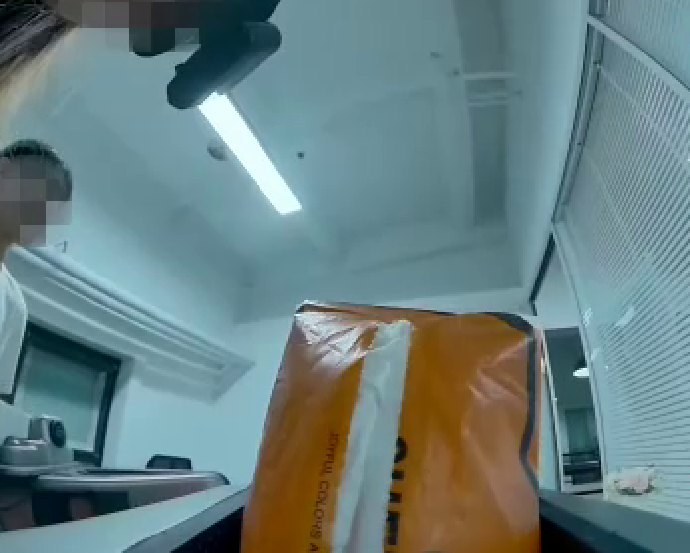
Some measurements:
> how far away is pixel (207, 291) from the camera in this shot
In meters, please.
3.21
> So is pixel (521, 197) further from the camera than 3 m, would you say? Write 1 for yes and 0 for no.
0
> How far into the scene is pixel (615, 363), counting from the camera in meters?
0.87
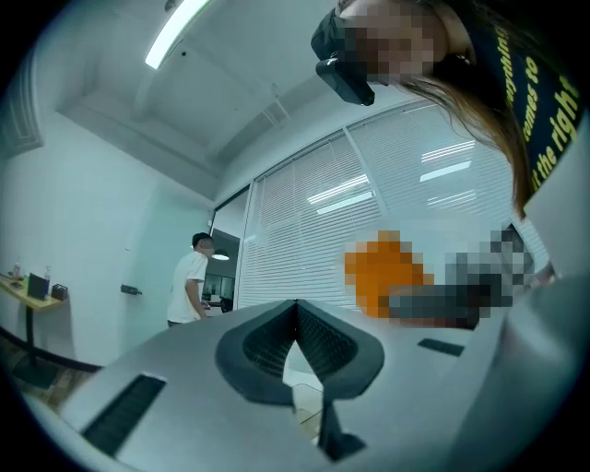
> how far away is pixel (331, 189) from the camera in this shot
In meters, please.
0.88
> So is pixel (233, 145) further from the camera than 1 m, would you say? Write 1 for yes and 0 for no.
1
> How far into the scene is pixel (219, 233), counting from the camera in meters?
2.32
